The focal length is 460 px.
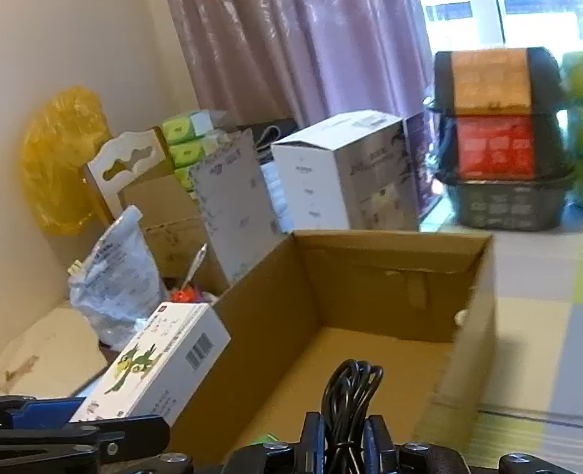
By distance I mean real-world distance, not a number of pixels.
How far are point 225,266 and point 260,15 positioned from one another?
3.189 feet

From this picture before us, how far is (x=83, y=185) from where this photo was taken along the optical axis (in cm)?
141.7

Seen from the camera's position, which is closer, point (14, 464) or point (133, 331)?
point (14, 464)

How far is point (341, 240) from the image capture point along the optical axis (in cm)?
46.4

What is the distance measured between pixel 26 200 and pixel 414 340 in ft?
4.867

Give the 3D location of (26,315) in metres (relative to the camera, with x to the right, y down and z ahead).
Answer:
(-0.957, 0.237, 1.467)

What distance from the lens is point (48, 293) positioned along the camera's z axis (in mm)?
1543

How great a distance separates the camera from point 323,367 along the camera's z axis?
18.87 inches

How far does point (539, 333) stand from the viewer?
430 mm

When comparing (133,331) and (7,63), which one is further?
(7,63)

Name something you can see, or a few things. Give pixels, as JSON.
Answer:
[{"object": "black cable", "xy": [347, 431]}]

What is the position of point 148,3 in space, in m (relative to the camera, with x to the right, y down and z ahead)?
(-0.671, -1.093, 1.900)

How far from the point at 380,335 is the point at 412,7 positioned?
124.0cm

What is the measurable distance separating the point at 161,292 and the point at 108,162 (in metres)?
0.505

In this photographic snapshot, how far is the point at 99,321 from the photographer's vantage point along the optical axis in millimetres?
1102

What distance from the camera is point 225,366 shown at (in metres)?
0.409

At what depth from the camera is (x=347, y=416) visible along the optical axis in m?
0.128

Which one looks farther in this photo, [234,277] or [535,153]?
[234,277]
